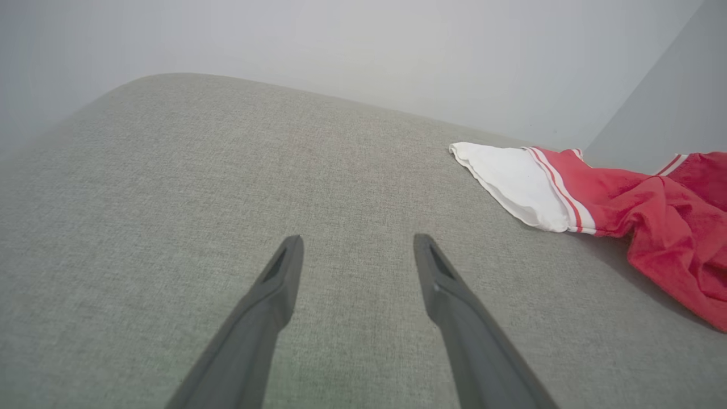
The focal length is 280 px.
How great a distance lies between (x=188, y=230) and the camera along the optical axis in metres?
0.193

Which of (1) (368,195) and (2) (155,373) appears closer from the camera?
(2) (155,373)

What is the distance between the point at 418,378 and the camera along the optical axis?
0.154m

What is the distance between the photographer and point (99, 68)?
0.465m

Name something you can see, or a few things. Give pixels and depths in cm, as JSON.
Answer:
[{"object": "garment", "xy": [573, 182], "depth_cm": 30.2}]

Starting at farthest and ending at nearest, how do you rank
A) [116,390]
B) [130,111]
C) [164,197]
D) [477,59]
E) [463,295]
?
[477,59], [130,111], [164,197], [116,390], [463,295]

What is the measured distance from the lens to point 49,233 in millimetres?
179

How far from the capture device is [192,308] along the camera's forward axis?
0.159 metres

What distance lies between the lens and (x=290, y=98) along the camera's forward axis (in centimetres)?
36.5

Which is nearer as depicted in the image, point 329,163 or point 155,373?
point 155,373

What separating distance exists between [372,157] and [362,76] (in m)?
0.285

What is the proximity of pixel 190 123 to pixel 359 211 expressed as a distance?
20.8 cm

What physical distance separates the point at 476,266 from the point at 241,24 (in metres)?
0.489

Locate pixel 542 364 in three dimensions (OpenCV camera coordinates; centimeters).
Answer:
(11.2, 10.5, 16.7)

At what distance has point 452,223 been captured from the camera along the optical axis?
0.233 meters

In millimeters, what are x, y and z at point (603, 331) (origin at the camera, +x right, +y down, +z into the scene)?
(171, 96, 188)

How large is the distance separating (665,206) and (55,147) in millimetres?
532

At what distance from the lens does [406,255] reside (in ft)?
0.668
